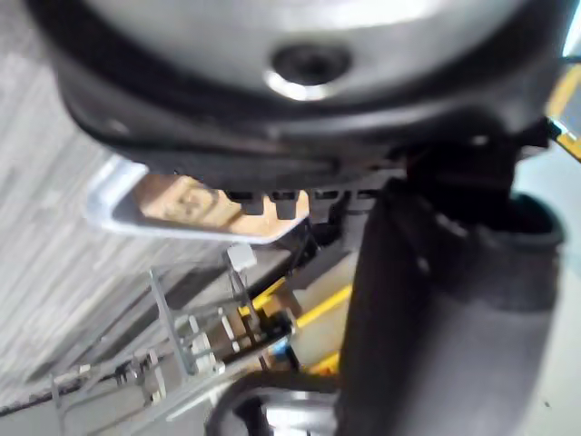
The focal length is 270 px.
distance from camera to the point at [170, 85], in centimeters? 4.3
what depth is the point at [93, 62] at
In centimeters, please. 4.1
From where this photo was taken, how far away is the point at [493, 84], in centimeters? 4.0
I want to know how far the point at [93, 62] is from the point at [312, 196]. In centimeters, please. 7.2
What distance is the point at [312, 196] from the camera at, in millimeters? 102
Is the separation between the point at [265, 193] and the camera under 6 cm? No
